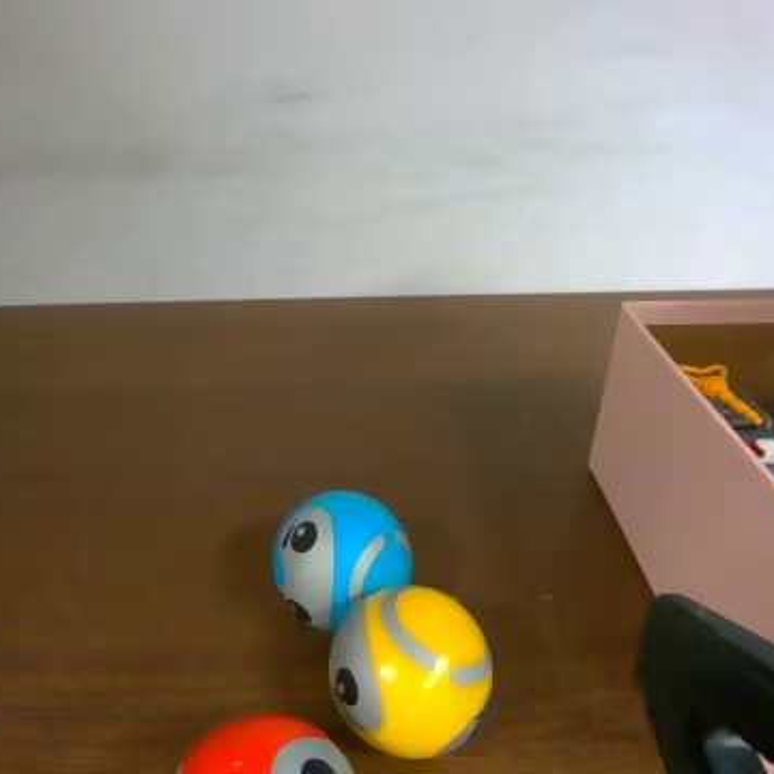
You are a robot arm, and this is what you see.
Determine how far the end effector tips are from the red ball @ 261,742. ~0.130 m
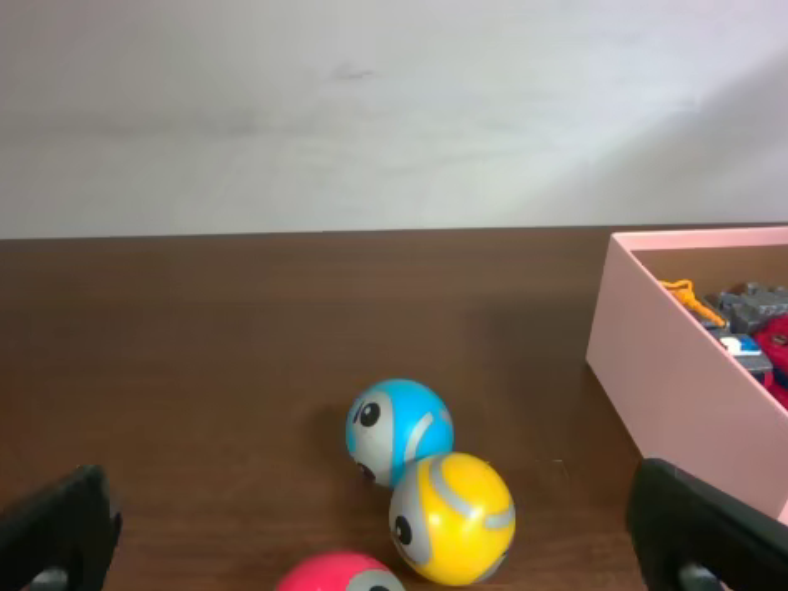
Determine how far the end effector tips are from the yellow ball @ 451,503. ~0.151 m
